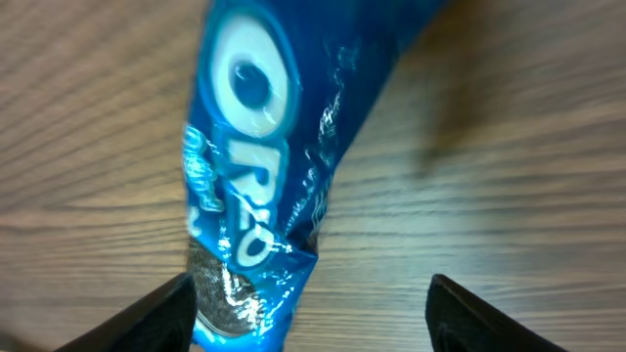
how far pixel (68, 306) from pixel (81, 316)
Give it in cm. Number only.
1.2

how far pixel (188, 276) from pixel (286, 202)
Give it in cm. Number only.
3.5

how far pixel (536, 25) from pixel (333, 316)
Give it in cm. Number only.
14.8

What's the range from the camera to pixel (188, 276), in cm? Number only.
9.1

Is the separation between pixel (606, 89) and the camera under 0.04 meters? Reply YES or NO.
NO

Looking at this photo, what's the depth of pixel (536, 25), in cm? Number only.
8.2

